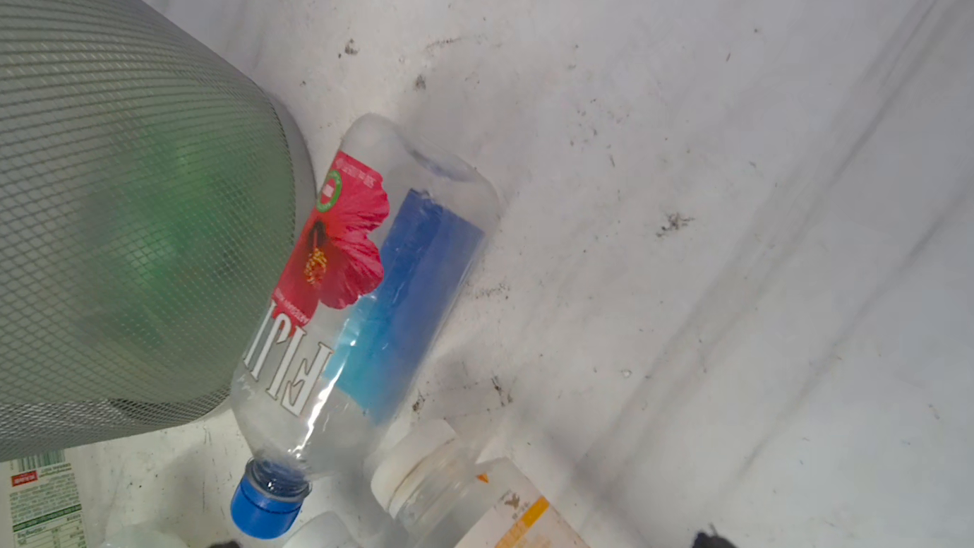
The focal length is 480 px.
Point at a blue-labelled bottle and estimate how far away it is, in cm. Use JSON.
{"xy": [401, 222], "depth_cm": 17.7}
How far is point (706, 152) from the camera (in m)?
0.19
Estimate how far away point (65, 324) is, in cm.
17.6
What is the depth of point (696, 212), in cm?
18.7
